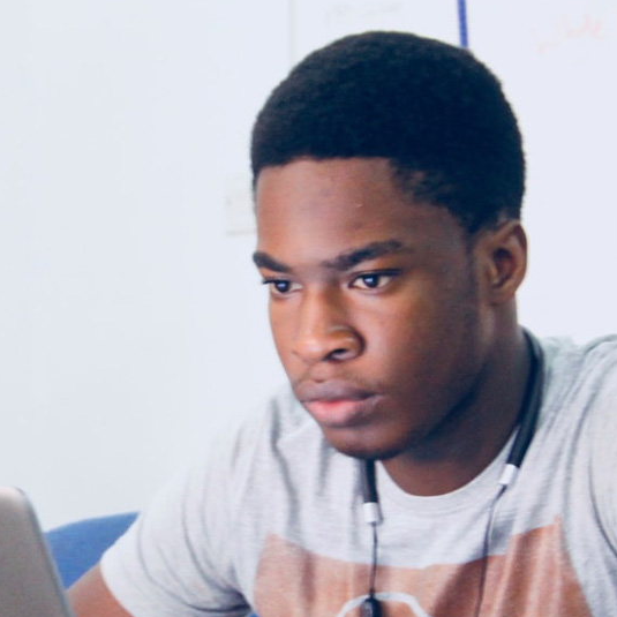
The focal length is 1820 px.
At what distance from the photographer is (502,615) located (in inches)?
52.4

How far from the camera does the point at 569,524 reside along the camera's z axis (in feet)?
4.35

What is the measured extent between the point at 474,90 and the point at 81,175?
1.75 metres

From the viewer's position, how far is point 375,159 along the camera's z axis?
1.32 meters

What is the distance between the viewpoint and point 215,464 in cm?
154

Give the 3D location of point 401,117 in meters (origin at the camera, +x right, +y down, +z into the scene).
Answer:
(0.07, -0.14, 1.34)

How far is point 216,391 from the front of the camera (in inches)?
113

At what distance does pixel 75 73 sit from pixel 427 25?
0.70 meters

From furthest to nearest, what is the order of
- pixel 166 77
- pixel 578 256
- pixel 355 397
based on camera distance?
pixel 166 77
pixel 578 256
pixel 355 397

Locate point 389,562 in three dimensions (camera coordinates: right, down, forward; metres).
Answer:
(0.06, 0.19, 1.38)

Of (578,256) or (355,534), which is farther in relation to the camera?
(578,256)

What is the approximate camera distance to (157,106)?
2982 millimetres

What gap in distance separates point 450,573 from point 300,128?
0.35 m

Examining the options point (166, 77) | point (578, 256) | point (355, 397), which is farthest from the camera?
point (166, 77)

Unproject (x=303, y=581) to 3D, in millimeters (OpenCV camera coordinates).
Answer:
(-4, 216, 1434)

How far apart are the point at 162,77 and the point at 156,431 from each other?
0.58 meters

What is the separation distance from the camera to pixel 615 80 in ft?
8.20

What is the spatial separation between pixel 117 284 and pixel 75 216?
15 centimetres

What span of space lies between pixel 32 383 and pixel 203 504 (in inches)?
64.6

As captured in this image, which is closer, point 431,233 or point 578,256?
point 431,233

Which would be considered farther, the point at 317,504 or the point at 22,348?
the point at 22,348

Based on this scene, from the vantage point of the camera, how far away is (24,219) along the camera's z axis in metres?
3.12

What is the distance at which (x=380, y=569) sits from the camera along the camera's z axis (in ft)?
4.54
